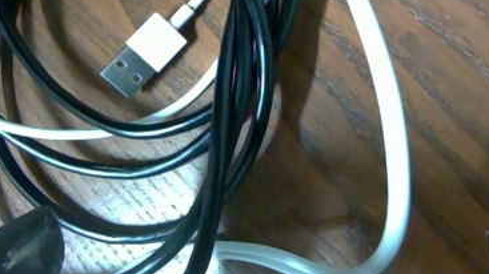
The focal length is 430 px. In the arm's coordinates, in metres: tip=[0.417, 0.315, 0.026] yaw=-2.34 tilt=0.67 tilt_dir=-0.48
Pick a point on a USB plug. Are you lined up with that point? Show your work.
USB plug: pixel (157, 41)
Spot straight below the gripper: (290, 235)
Error right in the picture ≈ -0.041 m
Error up in the picture ≈ 0.059 m
Picture right, in the arm's axes = (cos(yaw), sin(yaw)) = (cos(-2.34), sin(-2.34)) = (-0.696, -0.718)
Picture up, in the arm's axes = (-sin(yaw), cos(yaw)) = (0.718, -0.696)
Move = error right × picture right + error up × picture up = -0.041 × (-0.696, -0.718) + 0.059 × (0.718, -0.696) = (0.071, -0.012) m
New position = tip + move = (0.417, 0.315) + (0.071, -0.012) = (0.488, 0.303) m
Length of the move = √(0.071² + (-0.012)²) = 0.072 m
Lined up (within 0.02 m)? 0.072 ≥ 0.02, so no
